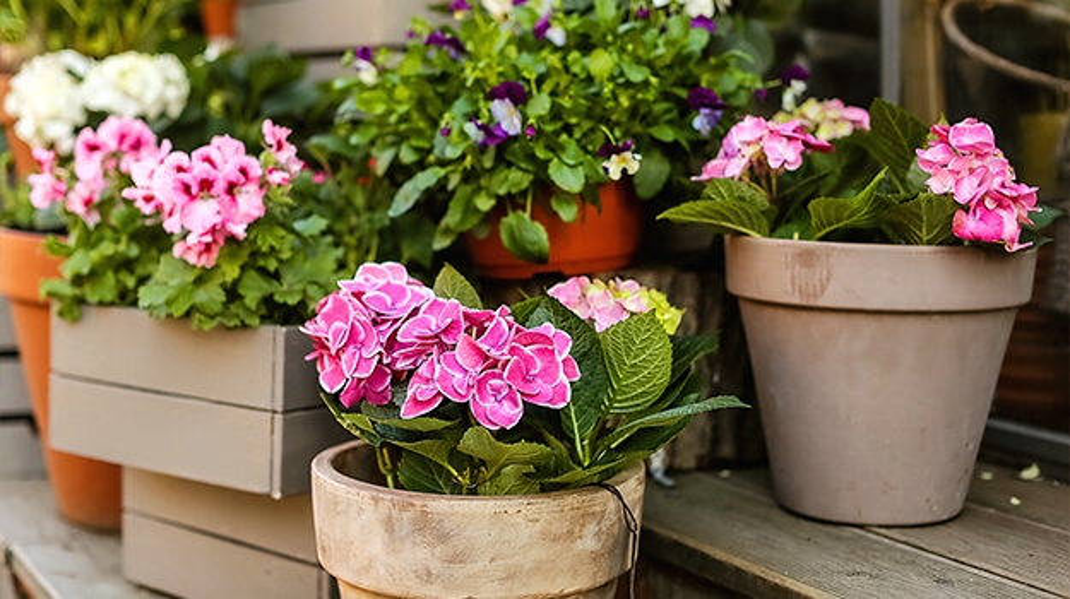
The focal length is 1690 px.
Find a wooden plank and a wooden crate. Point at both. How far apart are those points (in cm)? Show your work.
Wooden plank: pixel (189, 360), depth ≈ 128.8 cm
Wooden crate: pixel (190, 401), depth ≈ 129.1 cm
Difference across the image ≈ 3.1 cm
Depth difference = 129.1 - 128.8 = 0.3 cm
Total distance = √(difference across the image² + depth difference²) = √(3.1² + 0.3²) = 3.1 cm
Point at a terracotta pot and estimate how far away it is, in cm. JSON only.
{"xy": [873, 370], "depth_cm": 120.6}
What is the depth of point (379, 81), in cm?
133.5
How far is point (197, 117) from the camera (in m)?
1.643
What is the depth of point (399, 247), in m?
1.372
